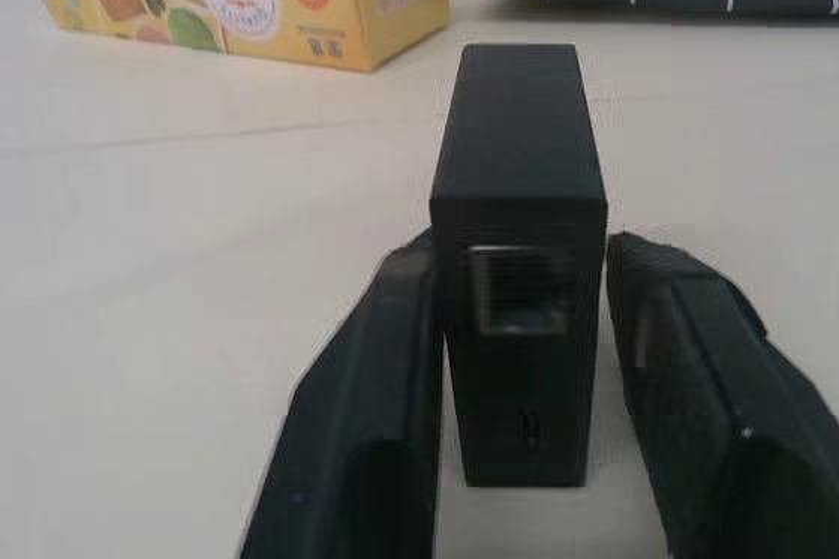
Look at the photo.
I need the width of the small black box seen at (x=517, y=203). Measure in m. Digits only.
0.021
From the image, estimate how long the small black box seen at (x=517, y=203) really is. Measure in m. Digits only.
0.082
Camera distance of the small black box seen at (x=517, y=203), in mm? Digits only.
74
